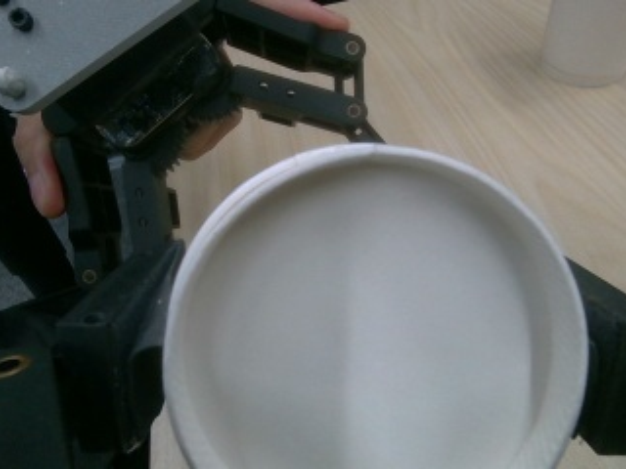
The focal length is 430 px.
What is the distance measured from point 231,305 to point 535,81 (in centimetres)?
33.9

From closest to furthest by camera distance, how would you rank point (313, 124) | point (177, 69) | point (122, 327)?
1. point (122, 327)
2. point (177, 69)
3. point (313, 124)

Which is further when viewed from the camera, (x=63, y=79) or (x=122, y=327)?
(x=63, y=79)

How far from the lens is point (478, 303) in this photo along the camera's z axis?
0.072 meters

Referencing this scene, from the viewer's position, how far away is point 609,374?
0.069 metres

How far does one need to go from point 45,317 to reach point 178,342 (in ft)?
1.244

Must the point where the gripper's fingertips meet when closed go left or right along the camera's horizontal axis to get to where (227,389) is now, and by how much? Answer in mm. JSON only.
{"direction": "left", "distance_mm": 19}

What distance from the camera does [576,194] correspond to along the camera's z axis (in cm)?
26.0

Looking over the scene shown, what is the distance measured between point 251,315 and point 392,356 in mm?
25

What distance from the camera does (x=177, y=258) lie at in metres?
0.087

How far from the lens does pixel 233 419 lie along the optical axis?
0.226ft

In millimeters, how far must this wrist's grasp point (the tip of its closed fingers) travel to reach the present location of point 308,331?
43

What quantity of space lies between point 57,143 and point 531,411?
150 millimetres

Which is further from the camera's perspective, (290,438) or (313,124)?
(313,124)

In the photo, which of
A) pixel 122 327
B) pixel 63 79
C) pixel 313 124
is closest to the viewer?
pixel 122 327

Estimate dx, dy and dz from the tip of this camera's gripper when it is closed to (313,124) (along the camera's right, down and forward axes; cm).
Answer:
(-0.5, -4.9, 4.2)

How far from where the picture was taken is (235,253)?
68mm

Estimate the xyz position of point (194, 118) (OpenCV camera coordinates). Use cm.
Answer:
(-4.1, -4.0, 14.5)

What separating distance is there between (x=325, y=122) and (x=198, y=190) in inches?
6.40

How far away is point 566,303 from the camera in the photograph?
68mm

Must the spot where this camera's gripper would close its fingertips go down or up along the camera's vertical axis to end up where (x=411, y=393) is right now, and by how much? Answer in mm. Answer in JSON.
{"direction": "down", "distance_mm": 19}

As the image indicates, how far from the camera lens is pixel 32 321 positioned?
0.357 metres

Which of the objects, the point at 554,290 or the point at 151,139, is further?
the point at 151,139

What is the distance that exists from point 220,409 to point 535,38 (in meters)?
0.400

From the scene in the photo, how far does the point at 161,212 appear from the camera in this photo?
14.7cm

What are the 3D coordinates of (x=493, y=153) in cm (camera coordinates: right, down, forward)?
(12.0, -5.4, 28.6)

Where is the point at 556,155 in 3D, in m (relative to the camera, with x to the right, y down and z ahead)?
(0.158, -0.051, 0.279)
